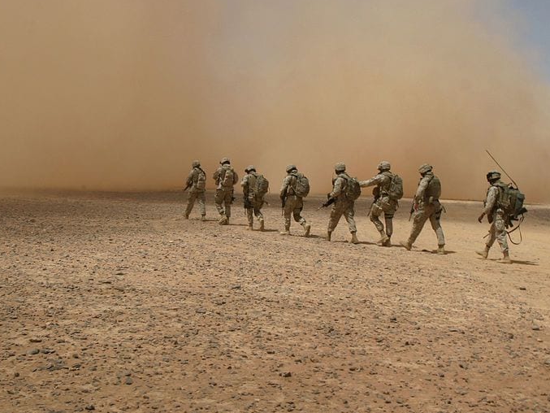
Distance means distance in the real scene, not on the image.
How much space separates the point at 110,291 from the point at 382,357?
347 cm

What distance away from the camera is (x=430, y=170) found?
13811 millimetres

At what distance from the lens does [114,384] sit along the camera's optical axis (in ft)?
18.1

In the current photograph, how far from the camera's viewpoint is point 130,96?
108 feet

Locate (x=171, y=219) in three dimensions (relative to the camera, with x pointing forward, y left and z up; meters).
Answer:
(17.32, 2.58, -0.31)

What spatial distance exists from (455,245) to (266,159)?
21.2m

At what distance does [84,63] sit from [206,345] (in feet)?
91.2

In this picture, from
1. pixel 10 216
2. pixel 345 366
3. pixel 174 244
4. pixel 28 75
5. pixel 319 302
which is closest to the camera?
pixel 345 366

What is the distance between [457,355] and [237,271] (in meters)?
4.14

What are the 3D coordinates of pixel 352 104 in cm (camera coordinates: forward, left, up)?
(3662, -412, 539)

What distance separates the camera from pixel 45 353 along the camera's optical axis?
19.8 ft

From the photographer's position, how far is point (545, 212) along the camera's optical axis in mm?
27079

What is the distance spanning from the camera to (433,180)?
13.7 meters

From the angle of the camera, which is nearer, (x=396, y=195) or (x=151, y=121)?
(x=396, y=195)

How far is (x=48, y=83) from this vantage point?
3122cm

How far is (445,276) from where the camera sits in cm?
1100

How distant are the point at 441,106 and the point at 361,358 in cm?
3073

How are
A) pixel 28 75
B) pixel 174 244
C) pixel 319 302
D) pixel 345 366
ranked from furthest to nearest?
1. pixel 28 75
2. pixel 174 244
3. pixel 319 302
4. pixel 345 366

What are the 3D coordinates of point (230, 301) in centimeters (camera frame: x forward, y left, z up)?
(818, 53, -112)

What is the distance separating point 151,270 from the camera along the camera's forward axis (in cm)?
976

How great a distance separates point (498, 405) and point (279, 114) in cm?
3224

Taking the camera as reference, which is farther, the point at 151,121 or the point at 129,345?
the point at 151,121

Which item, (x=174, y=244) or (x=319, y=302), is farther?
(x=174, y=244)
